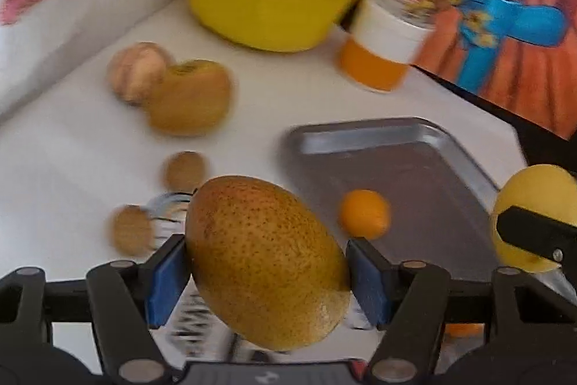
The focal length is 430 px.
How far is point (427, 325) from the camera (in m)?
0.072
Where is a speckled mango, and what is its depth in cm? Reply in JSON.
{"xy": [269, 269], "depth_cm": 11.7}
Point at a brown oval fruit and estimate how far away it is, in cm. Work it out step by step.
Position in the image: (192, 101)
Edge pixels: (147, 98), (232, 98)
Size in the image = 232 - 147 = 85 px
True size ≈ 5.8 cm
Distance = focal length * true size / size in the image = 430 * 5.8 / 85 = 29.3 cm
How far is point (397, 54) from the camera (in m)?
0.429
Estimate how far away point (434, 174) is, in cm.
36.8
